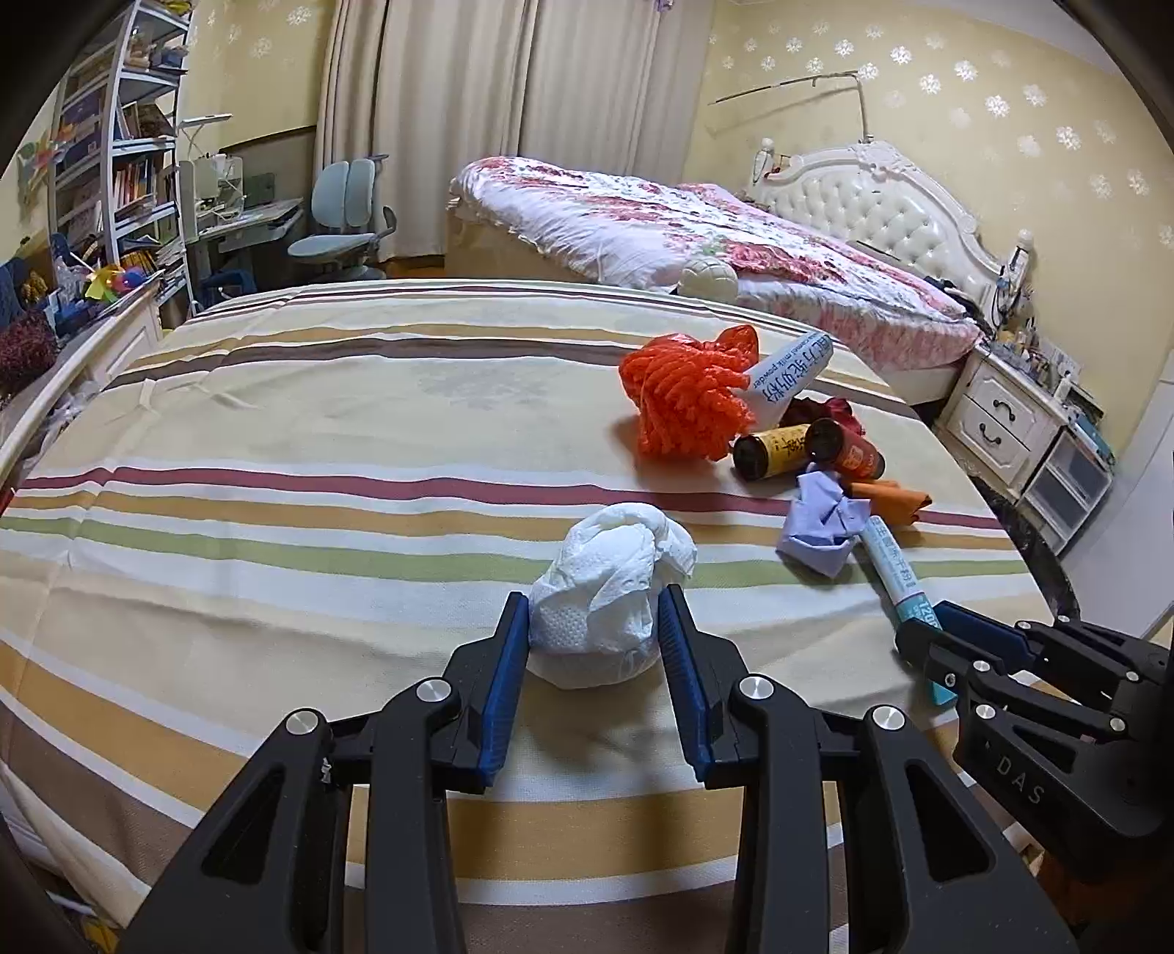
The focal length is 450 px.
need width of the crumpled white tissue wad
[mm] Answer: Approximately 30 millimeters.
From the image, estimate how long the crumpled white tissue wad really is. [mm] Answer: Approximately 54 millimeters.
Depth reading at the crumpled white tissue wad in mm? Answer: Approximately 105 millimeters.
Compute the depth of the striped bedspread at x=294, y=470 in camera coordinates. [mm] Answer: Approximately 177 millimeters.
